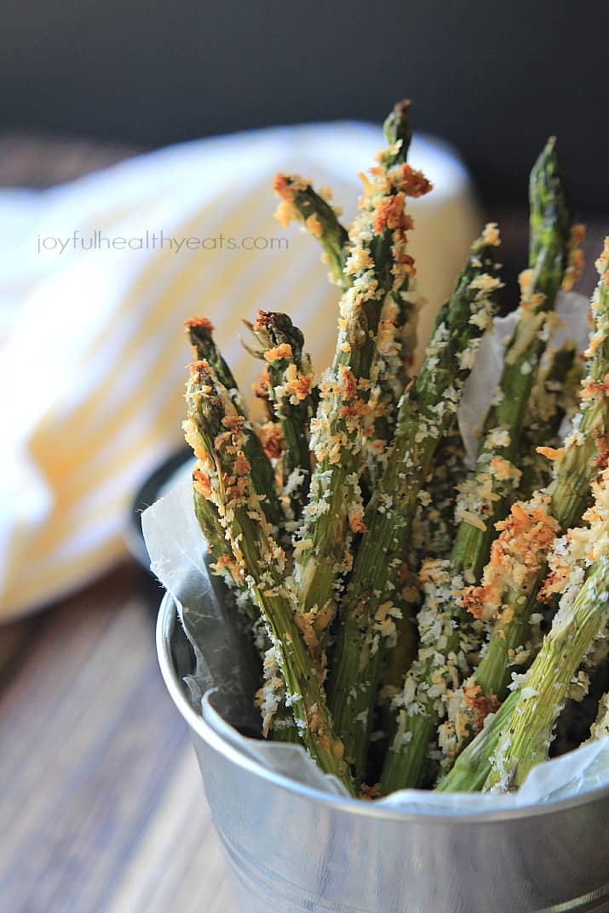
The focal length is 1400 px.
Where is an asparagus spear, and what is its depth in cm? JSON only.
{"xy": [482, 505], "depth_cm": 28.4}
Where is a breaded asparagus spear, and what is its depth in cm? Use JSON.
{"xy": [353, 387], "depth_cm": 27.1}
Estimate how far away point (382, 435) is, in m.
0.292
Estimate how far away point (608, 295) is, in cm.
27.2
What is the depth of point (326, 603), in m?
0.274
